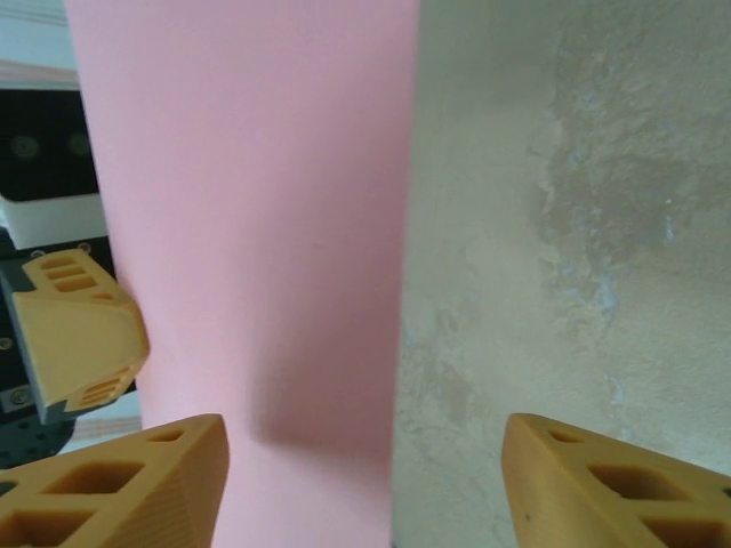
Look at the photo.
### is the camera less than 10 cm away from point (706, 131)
No.

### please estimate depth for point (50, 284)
13.4 cm.

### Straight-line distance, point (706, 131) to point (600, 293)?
Approximately 8.2 cm.

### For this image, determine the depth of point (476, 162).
The depth is 31.1 cm.

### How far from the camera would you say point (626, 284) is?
It's 20.5 cm away.

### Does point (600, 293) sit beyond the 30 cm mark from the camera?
No.

